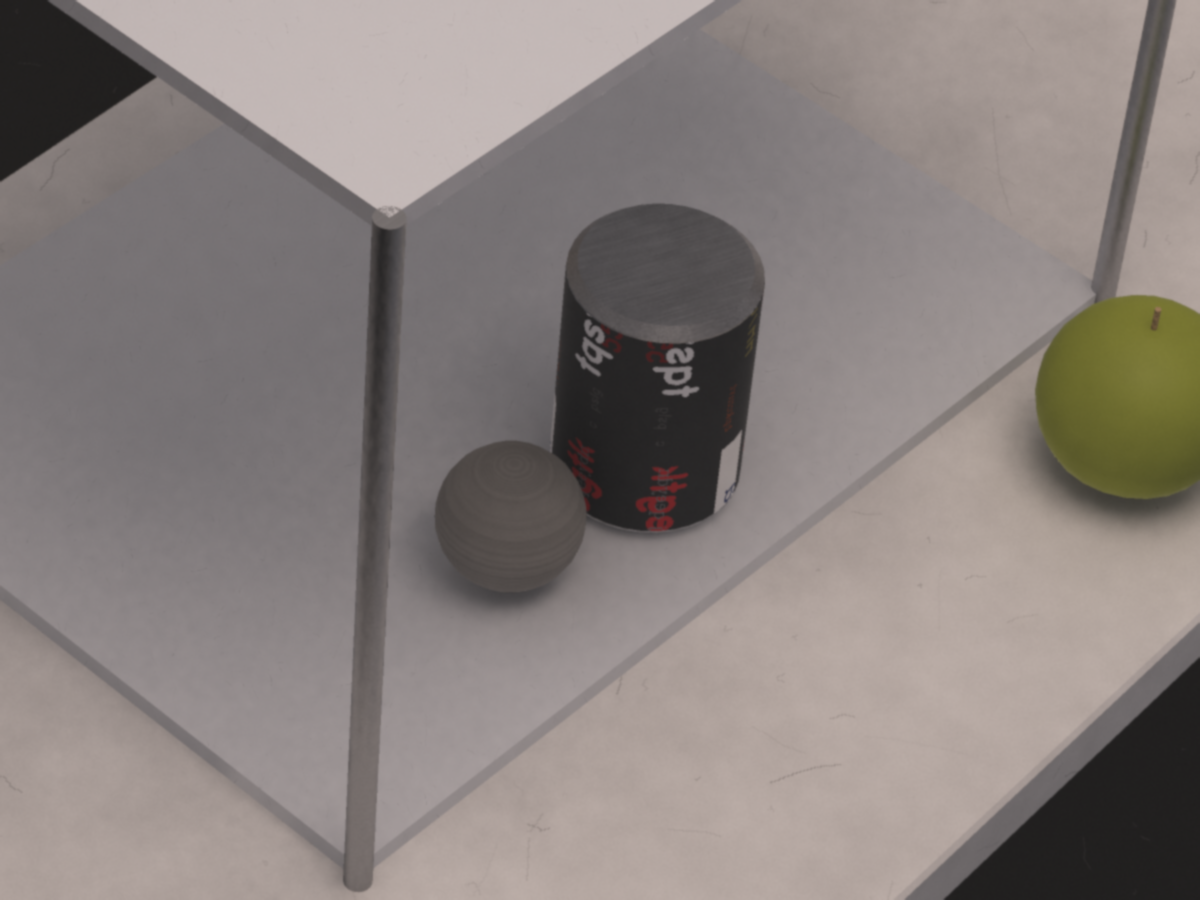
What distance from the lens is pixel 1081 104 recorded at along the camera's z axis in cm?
194.3

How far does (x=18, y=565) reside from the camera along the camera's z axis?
1.704m

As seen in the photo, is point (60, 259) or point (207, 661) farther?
point (60, 259)

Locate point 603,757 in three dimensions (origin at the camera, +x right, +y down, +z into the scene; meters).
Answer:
(0.001, 0.113, 1.668)

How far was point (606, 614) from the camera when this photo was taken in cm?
170.7

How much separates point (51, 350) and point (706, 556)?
0.896 feet

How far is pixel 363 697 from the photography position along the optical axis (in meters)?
1.542

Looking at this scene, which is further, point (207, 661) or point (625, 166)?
point (625, 166)

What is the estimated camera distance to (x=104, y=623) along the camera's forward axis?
5.533 ft

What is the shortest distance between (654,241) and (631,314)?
0.041 metres

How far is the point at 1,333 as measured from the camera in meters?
1.789

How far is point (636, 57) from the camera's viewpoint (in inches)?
57.25

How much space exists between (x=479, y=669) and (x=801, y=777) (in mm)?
126

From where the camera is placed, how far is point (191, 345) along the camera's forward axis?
179.2cm

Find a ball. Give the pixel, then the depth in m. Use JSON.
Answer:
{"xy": [510, 516], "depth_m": 1.671}

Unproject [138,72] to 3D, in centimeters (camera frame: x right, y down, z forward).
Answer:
(-32.7, -26.7, 322.0)

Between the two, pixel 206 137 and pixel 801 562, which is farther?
pixel 206 137

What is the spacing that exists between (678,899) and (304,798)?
139 mm
